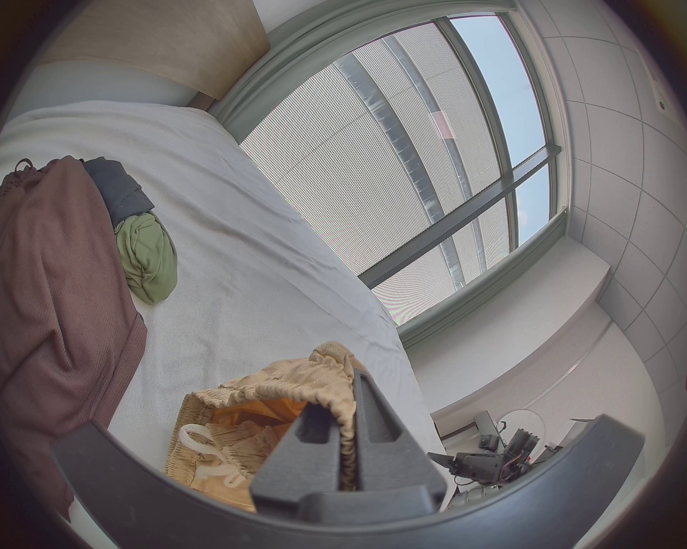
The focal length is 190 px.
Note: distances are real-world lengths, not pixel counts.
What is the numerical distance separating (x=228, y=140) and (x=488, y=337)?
2668mm

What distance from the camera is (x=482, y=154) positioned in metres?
1.13

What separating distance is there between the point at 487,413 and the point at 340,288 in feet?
7.89

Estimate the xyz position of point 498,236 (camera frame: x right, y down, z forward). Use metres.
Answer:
(1.622, -0.400, 1.559)

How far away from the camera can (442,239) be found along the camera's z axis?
1.38 meters

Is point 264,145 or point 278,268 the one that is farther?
point 264,145

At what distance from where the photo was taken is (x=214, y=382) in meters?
0.20

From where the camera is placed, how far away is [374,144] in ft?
3.38

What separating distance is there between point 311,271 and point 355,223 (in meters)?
0.76

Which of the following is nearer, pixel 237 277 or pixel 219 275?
pixel 219 275

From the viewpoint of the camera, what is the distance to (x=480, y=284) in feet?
5.36

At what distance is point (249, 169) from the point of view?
29.11 inches

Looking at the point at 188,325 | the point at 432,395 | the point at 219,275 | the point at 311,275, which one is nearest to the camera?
the point at 188,325

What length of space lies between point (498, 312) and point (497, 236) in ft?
2.78

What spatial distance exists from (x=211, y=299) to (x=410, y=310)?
186.9cm

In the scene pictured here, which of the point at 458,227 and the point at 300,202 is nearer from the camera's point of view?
the point at 300,202

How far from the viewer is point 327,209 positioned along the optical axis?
124.1 cm

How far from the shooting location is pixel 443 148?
1083mm

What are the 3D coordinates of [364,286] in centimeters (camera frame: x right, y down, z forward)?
(15.6, 9.0, 138.1)

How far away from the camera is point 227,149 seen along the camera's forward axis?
635 millimetres

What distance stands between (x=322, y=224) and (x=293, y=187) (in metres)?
0.33

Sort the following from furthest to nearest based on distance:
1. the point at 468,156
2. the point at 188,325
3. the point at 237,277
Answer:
the point at 468,156 > the point at 237,277 > the point at 188,325

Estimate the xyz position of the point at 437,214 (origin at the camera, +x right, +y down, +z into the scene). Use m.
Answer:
(0.784, -0.505, 1.403)
